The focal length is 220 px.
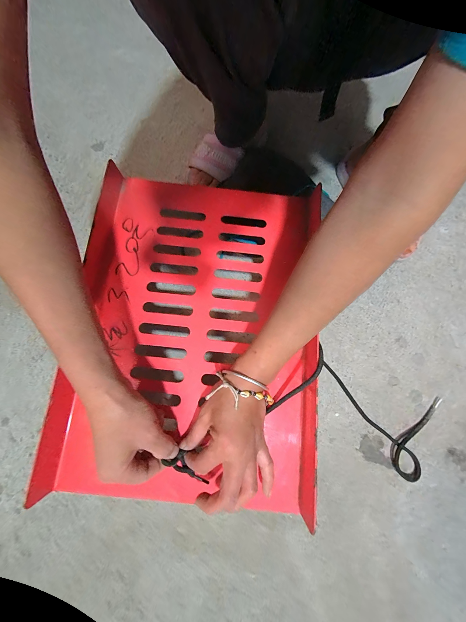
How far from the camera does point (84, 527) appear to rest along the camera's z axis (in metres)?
0.320

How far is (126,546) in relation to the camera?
32.1 cm

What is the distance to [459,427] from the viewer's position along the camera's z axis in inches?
14.61

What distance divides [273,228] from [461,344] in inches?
15.83

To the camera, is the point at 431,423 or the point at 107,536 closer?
the point at 107,536

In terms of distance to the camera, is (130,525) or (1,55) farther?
(130,525)

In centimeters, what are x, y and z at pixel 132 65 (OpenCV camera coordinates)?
(-26.2, -64.2, 57.9)

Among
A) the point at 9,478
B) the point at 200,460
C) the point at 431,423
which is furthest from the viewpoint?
the point at 431,423

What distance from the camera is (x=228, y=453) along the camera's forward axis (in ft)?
0.718

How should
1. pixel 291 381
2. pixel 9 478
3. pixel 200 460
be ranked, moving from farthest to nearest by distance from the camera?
pixel 9 478, pixel 291 381, pixel 200 460

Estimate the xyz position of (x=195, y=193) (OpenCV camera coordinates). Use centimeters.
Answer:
(-6.1, -19.0, 35.8)

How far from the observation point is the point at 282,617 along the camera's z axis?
302 mm

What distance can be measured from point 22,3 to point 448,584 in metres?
0.747

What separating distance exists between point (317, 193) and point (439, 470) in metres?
0.478

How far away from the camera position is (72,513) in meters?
0.322

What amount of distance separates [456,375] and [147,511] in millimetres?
557

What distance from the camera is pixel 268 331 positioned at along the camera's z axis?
0.761ft

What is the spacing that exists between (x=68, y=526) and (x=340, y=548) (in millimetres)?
396

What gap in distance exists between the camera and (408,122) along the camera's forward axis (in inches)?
5.39

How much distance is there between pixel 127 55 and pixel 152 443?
87.3 centimetres

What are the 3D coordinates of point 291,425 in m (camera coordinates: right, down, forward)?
(0.081, 0.158, 0.306)

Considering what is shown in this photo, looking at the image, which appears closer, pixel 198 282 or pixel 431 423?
pixel 198 282

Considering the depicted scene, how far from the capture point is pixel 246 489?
0.226m
